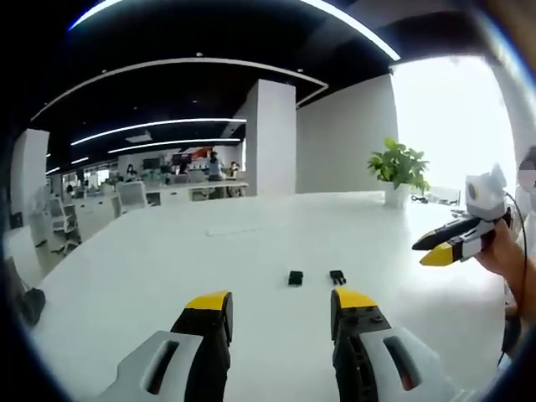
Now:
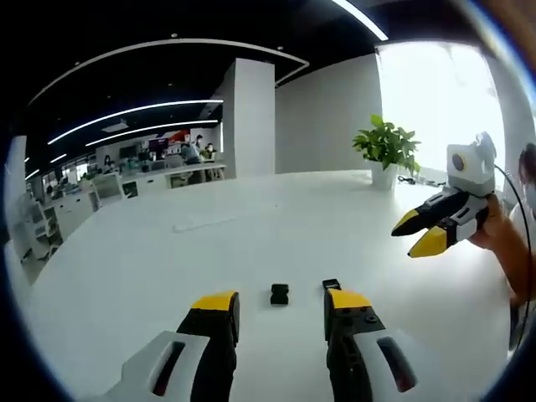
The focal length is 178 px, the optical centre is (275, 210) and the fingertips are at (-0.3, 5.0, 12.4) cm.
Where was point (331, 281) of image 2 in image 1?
[337, 272]
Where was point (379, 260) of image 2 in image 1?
[390, 271]
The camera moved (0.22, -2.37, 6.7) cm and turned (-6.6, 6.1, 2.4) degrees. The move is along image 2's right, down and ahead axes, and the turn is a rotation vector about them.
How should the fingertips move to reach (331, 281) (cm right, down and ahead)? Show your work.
In image 1: (337, 272)
Lens distortion: small
Without the rotation = (337, 272) rotated by (6.6, -6.1, -2.4) degrees = (317, 246)
Disparity in y = 246 - 281 = -35 px
Pixels from centre = 246 - 210 = 36 px
Depth = (focal length * move down - pixels from centre * move ahead) / disparity = (178 * (-2.37) - 36 * 6.7) / (-35) = (-421.86 - 241.2) / (-35) = -663.06 / (-35) = 18.9 cm
Right of the camera: about 6.4 cm
Down from the camera: about 8.3 cm
Offset = (right, down, depth) - fingertips = (6.4, 8.3, 18.9) - (-0.3, 5.0, 12.4) = (6.7, 3.3, 6.5) cm
Is that point where the fingertips would close? no
